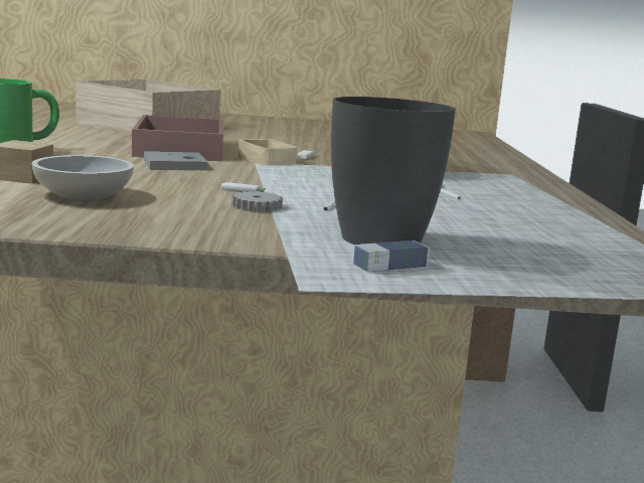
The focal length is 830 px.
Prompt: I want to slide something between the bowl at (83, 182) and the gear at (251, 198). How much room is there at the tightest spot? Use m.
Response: 0.094 metres

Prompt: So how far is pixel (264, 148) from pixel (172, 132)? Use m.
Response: 0.110 metres

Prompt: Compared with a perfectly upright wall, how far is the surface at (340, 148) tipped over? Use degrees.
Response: 5°

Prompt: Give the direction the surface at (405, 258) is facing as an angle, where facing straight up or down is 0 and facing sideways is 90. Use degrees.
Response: 90°

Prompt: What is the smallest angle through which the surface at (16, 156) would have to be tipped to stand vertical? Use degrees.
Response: 0°

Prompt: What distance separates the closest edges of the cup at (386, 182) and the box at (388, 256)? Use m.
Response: 0.018 metres

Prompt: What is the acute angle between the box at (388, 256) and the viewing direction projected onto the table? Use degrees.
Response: 60°

